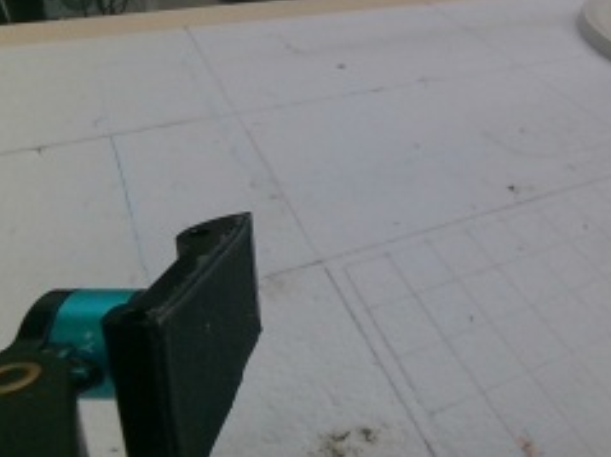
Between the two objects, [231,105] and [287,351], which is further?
[231,105]

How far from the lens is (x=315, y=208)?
251 mm

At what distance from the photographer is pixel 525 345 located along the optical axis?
190 millimetres

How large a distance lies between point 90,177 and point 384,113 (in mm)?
155

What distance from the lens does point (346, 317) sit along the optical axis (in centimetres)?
20.3

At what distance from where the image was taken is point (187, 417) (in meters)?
0.075

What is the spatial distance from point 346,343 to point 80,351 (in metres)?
0.125

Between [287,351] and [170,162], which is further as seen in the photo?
[170,162]

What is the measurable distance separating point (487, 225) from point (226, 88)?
0.595 feet

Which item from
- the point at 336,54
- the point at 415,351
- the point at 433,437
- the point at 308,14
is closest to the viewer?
the point at 433,437

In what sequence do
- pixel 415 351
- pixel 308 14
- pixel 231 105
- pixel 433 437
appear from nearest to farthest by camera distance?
pixel 433 437
pixel 415 351
pixel 231 105
pixel 308 14

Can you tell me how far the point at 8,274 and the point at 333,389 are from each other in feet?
0.434

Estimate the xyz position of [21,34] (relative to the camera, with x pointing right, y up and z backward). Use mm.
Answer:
(-187, 130, -399)

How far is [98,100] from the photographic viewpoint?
1.076 ft

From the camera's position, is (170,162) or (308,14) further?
(308,14)

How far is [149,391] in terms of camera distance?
0.071m

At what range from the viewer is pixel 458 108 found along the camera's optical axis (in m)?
0.318

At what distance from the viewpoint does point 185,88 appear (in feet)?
1.111

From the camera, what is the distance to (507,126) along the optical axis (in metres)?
0.302

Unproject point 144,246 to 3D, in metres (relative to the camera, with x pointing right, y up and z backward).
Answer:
(-0.064, -0.007, -0.236)

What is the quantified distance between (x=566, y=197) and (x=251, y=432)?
18.0 centimetres

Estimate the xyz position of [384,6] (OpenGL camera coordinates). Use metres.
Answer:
(0.067, 0.187, -0.456)
